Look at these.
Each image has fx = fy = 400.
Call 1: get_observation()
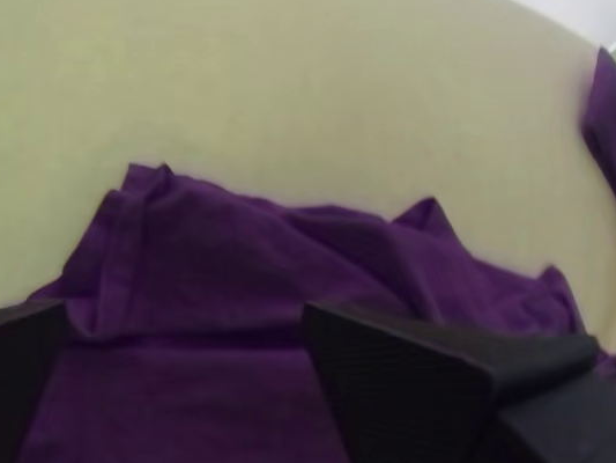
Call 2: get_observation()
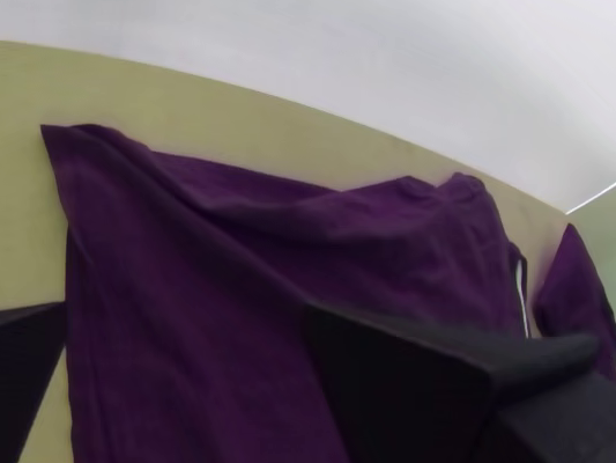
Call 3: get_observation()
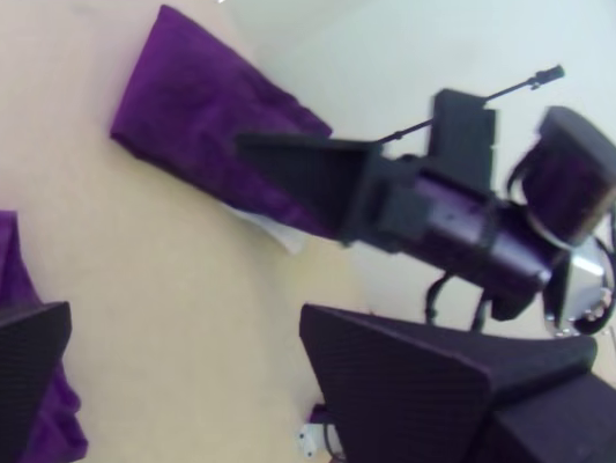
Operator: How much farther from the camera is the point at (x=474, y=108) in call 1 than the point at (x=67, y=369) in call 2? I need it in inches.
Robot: 6.3 inches
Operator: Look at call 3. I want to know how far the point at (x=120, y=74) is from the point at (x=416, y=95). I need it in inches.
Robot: about 62.0 inches
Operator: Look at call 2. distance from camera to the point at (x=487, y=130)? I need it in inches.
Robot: about 26.9 inches
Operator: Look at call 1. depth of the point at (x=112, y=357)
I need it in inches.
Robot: about 8.2 inches
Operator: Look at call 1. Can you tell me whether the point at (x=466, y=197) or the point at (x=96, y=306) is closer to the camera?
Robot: the point at (x=96, y=306)
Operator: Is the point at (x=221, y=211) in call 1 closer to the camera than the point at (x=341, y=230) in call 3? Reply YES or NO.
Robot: NO
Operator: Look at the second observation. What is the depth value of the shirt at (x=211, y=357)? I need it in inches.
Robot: about 10.8 inches
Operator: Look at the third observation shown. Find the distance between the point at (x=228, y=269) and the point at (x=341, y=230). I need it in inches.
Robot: about 11.6 inches
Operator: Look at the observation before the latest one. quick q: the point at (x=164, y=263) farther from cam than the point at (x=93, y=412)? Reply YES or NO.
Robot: YES
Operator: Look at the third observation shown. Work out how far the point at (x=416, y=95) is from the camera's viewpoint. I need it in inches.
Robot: about 67.7 inches
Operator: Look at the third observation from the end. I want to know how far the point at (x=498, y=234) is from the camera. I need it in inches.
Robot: about 14.1 inches
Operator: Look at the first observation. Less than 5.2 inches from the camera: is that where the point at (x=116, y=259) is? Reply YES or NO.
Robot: NO
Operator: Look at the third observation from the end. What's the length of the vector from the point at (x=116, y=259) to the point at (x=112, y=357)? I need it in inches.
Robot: about 2.4 inches
